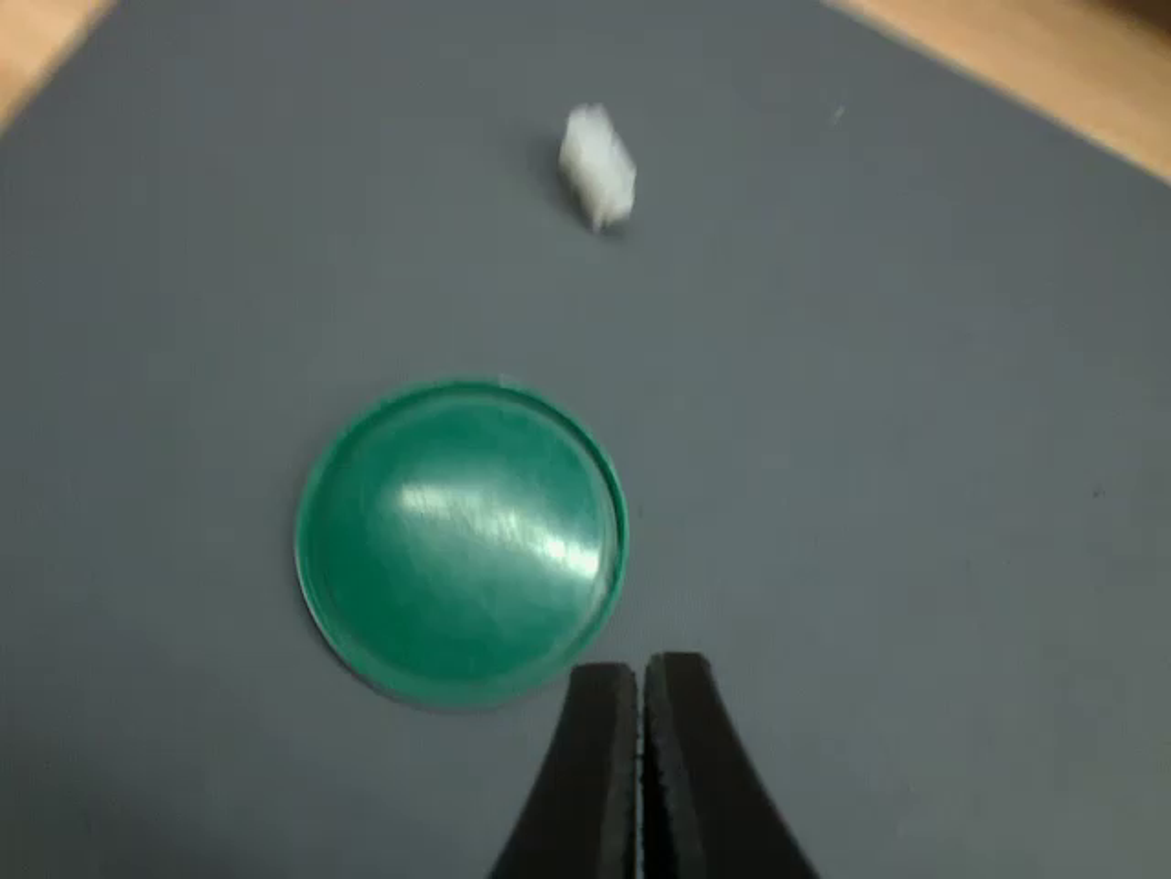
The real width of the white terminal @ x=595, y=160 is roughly 2 cm.
